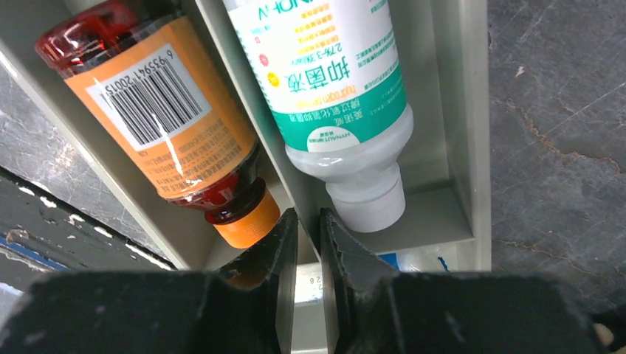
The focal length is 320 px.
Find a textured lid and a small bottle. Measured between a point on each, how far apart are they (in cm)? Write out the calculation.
Textured lid: at (246, 230), depth ≈ 13.0 cm
Small bottle: at (125, 51), depth ≈ 8.8 cm
Gap across the image ≈ 6.2 cm
Depth gap = 13.0 - 8.8 = 4.2 cm
Total distance = sqrt(gap across the image^2 + depth gap^2) = sqrt(6.2^2 + 4.2^2) = 7.5 cm
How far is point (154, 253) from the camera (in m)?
0.208
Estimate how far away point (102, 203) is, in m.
0.186
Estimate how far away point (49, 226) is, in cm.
20.1
